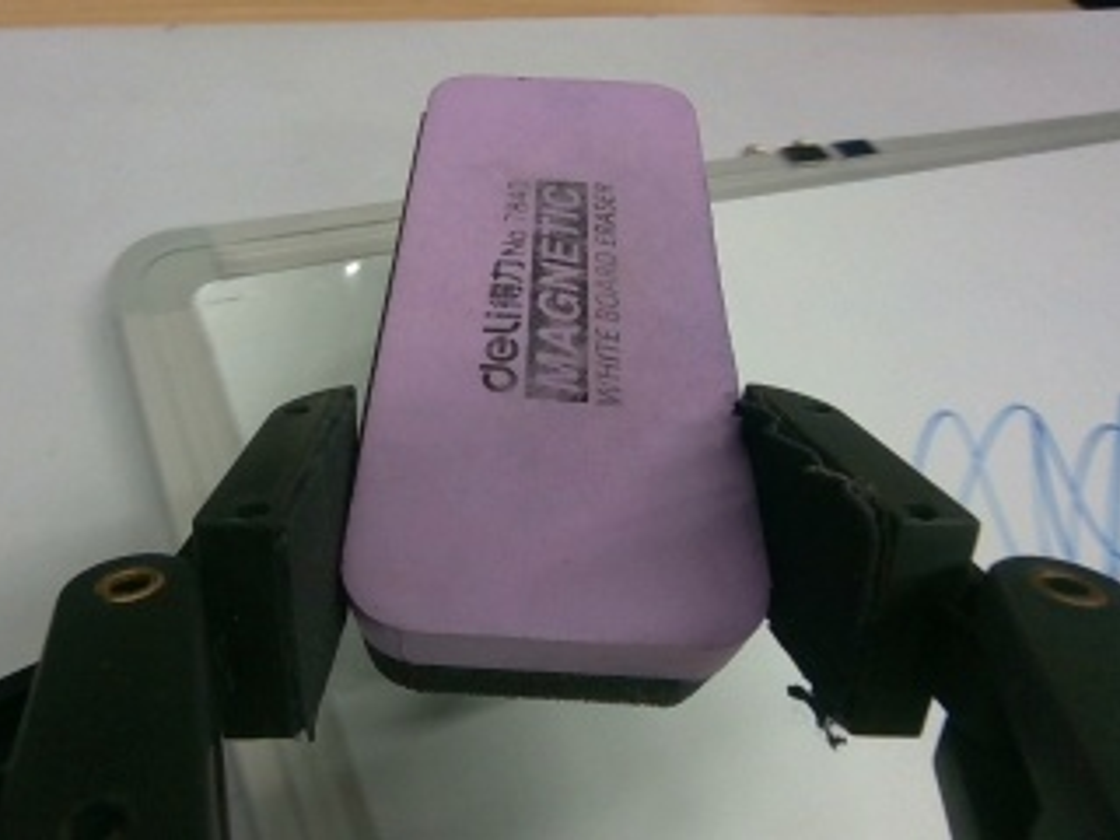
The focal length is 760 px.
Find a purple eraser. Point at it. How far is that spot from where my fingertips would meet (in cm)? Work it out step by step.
Where the fingertips would meet: pixel (540, 471), depth ≈ 11.4 cm
Purple eraser: pixel (554, 544), depth ≈ 8.6 cm
Forward = object depth − fingertip depth = 8.6 − 11.4 = -2.8 cm
Right of the fingertips ≈ -0.1 cm
Down from the fingertips ≈ 0.7 cm
Total distance = √(forward² + right² + down²) = √((-2.8)² + (-0.1)² + 0.7²) = 2.9 cm
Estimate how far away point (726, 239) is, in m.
0.230
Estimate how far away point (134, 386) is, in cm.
16.8
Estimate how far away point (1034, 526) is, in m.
0.191
